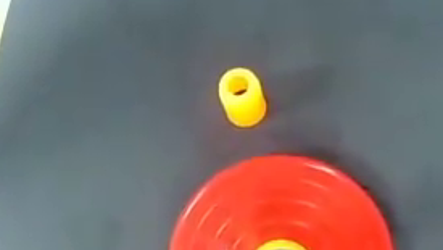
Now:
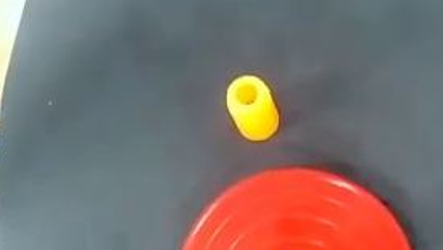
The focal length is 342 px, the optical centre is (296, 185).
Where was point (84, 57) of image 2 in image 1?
[76, 44]
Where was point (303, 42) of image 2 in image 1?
[291, 34]
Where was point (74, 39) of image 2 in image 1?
[66, 26]
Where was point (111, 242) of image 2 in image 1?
[104, 226]
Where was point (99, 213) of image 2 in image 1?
[91, 198]
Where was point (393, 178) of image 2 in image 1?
[374, 165]
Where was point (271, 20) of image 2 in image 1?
[260, 11]
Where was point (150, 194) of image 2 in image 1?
[142, 178]
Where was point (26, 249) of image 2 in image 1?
[18, 234]
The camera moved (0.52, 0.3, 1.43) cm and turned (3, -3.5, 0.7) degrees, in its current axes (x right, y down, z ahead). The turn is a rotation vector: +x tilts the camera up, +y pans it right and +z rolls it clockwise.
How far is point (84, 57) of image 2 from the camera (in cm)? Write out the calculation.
Match in image 1: (76, 44)
Lens distortion: too large to triangulate
Depth by eye ~ 27.4 cm
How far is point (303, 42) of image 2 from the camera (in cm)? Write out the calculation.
Match in image 1: (291, 34)
Lens distortion: too large to triangulate
Depth by eye ~ 26.4 cm
